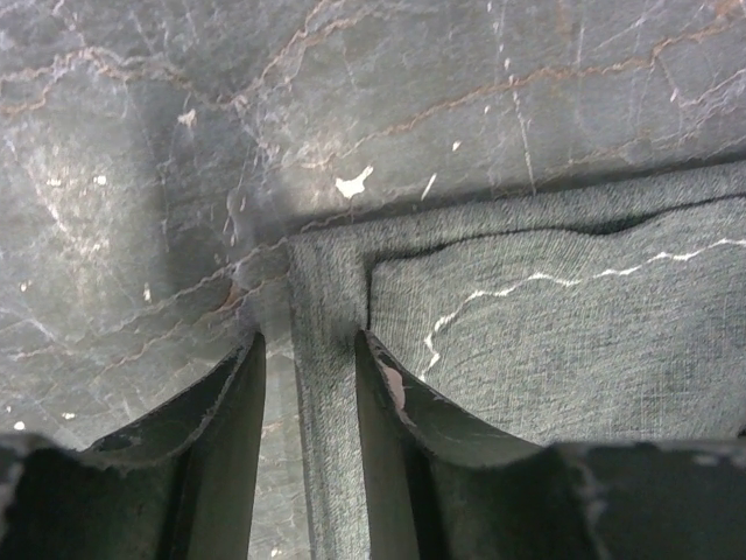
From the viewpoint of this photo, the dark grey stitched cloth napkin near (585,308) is 6.4 in away.
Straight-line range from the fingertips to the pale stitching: 4.9 in.
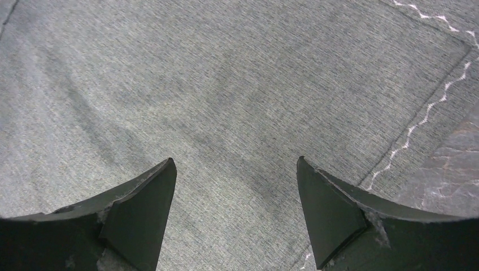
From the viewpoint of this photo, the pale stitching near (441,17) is 7.4 in away.
